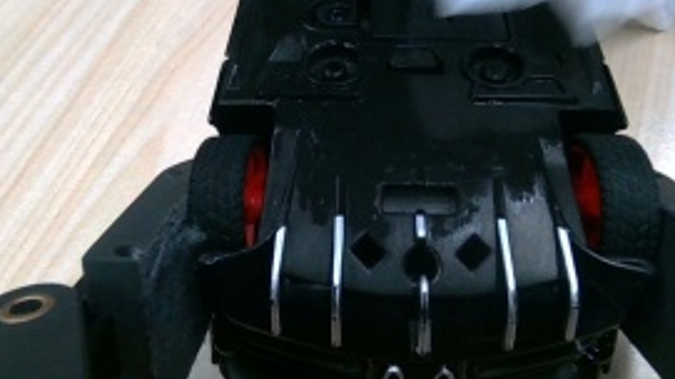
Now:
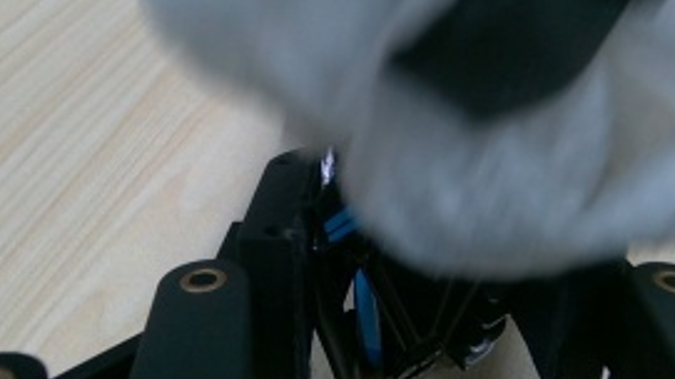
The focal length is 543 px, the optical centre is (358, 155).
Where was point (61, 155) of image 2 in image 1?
[21, 123]
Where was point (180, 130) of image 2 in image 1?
[153, 84]
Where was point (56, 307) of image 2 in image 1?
hidden
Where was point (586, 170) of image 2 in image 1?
moved
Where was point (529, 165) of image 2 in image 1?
moved
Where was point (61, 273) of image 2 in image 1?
[30, 260]
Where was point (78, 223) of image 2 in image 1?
[45, 201]
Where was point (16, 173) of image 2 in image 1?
out of view
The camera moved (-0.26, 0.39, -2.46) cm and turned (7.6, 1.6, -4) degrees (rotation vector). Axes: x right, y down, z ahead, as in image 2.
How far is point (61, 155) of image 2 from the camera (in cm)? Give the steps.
Same point in image 1: (21, 123)
Lens distortion: small
With the camera's turn undone = (21, 123) rotated by (-7.6, -1.6, 4) degrees = (1, 171)
Parallax in x = 1 - 61 = -60 px
Pixels from centre = 1 - 358 = -357 px
Depth = (focal length * move right - pixels from centre * move ahead) / parallax = (543 * (-0.26) - (-357) * (-2.46)) / (-60) = (-141.18 - 878.22) / (-60) = -1019.4 / (-60) = 17.0 cm
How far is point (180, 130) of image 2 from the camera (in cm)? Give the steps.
Same point in image 1: (153, 84)
Lens distortion: small
With the camera's turn undone = (153, 84) rotated by (-7.6, -1.6, 4) degrees = (141, 141)
Parallax in x = 141 - 180 = -39 px
Pixels from centre = 141 - 358 = -217 px
Depth = (focal length * move right - pixels from centre * move ahead) / parallax = (543 * (-0.26) - (-217) * (-2.46)) / (-39) = (-141.18 - 533.82) / (-39) = -675 / (-39) = 17.3 cm
